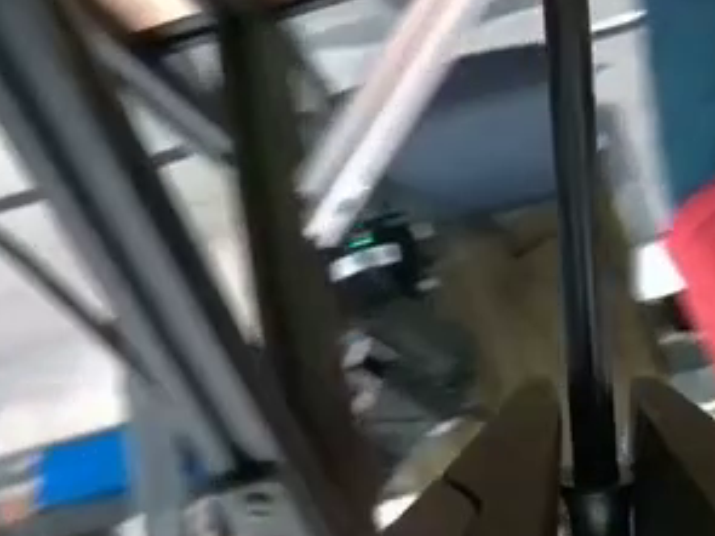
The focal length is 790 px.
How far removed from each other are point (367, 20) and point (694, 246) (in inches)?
16.28

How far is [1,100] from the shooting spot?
195 millimetres

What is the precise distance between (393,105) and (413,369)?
0.247 m

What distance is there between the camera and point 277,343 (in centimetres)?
28.2

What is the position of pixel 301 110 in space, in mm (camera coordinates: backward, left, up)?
(-337, 21, 65)

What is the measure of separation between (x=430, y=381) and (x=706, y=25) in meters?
0.380

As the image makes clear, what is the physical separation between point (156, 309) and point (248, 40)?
0.533 ft

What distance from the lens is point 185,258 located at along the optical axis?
0.217m

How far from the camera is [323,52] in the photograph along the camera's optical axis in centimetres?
34.9

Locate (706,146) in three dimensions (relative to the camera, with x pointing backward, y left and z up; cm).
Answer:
(-61.8, -29.1, 10.3)

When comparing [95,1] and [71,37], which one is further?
[95,1]

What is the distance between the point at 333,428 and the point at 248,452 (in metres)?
0.040

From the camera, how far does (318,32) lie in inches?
13.85

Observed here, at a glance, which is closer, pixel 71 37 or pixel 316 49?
pixel 71 37

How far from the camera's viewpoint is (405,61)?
12.66 inches

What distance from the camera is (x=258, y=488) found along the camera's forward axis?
0.238 m

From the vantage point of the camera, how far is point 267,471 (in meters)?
0.237

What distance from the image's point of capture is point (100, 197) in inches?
8.08

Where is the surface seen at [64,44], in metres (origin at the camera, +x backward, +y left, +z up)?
(-0.192, 0.063, 0.050)

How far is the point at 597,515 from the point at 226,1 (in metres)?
0.294
